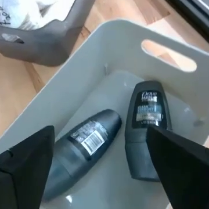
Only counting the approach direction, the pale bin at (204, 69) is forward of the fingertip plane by 2.9 inches.
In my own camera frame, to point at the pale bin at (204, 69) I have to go up.
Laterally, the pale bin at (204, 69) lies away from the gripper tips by 3.8 inches right.
